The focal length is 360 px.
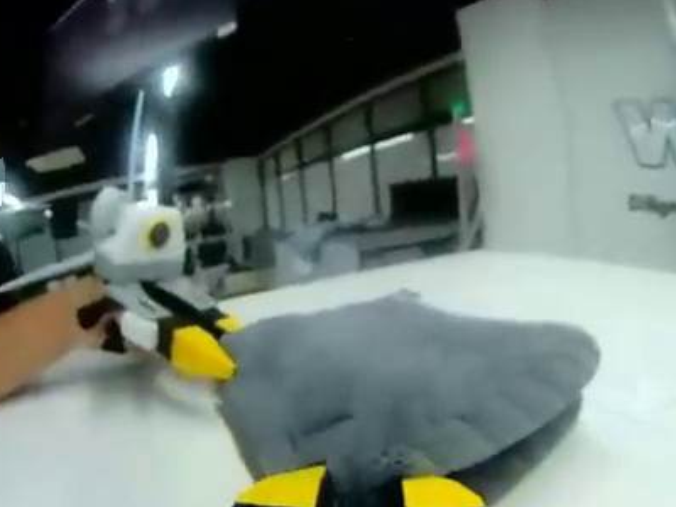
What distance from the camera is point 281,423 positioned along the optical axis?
0.471 ft

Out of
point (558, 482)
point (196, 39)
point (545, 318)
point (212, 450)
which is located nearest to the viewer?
point (558, 482)

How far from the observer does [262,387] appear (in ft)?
0.587

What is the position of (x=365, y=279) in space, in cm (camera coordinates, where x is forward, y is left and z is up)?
(70.6, -5.5, -5.1)

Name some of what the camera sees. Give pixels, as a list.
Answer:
- towel [413,377]

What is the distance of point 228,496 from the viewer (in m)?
0.145

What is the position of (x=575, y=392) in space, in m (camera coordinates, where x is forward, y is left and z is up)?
(0.124, -0.105, -0.058)

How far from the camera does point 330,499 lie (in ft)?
0.300

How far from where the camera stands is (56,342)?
0.900 feet

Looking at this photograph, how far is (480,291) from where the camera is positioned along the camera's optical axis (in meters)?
0.526

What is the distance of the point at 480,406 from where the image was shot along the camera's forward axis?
4.57 inches

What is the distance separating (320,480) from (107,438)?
0.205 meters

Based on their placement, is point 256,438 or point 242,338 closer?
point 256,438

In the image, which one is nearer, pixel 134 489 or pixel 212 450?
pixel 134 489

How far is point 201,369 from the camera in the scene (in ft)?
0.759

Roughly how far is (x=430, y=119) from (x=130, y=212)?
3861mm

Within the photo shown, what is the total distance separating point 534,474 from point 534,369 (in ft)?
0.195

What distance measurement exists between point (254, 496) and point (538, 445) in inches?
6.30
